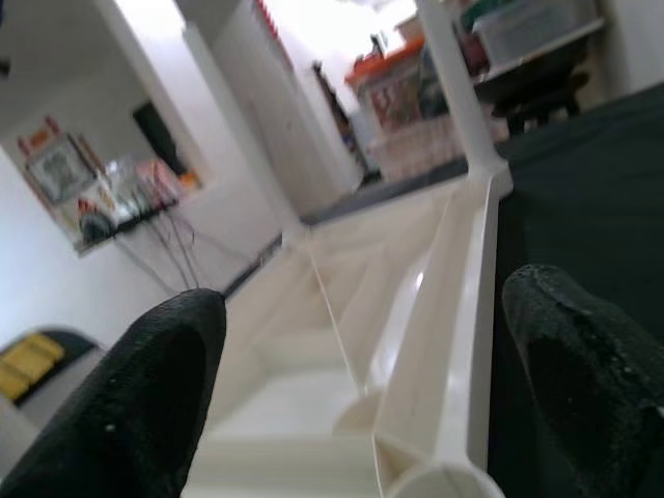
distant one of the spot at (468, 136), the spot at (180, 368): the spot at (468, 136)
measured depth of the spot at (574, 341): 7.0 cm
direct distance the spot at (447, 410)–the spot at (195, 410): 18.0 cm
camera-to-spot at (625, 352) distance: 6.3 cm
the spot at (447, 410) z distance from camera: 22.4 cm
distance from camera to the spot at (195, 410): 7.8 cm
